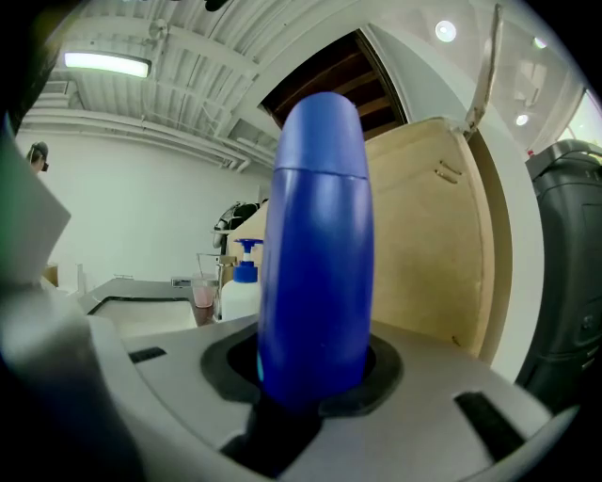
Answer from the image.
Operator: I'm wondering how far the bottle at pixel column 316, row 245 is from the spot at pixel column 397, row 142. Use inches.
Robot: 4.0 inches.
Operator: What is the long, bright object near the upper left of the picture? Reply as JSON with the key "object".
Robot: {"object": "ceiling light"}
Operator: Does the bottle at pixel column 316, row 245 appear deeper in the image than the spot at pixel column 245, row 293?
Robot: No.
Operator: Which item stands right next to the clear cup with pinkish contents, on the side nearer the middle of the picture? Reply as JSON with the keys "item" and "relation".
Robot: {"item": "white pump bottle with a blue top", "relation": "next to the clear cup"}
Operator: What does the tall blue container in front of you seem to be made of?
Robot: It seems to be made of plastic.
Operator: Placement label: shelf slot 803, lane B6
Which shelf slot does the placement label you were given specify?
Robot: The label specifies shelf slot 803.
